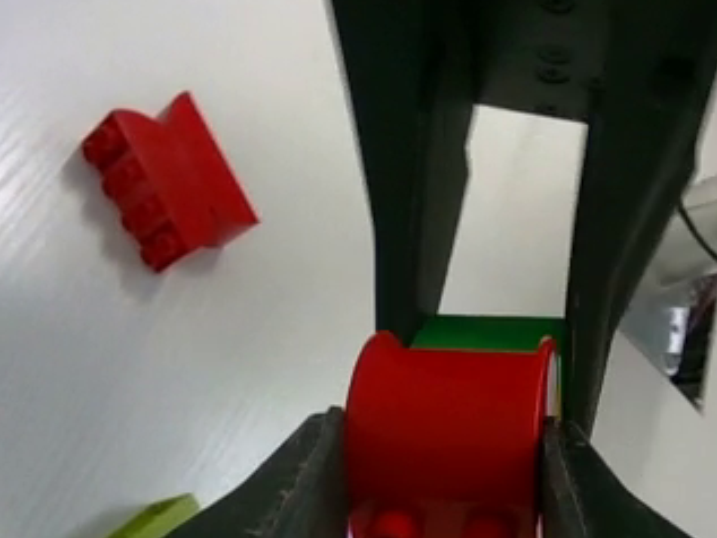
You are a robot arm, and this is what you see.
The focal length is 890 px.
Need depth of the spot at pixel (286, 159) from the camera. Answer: It's 456 millimetres away.
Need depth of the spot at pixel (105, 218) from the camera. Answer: It's 387 millimetres away.
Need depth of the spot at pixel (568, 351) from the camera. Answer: It's 171 millimetres away.
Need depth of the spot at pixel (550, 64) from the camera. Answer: It's 189 millimetres away.
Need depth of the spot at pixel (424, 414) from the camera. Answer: It's 141 millimetres away.
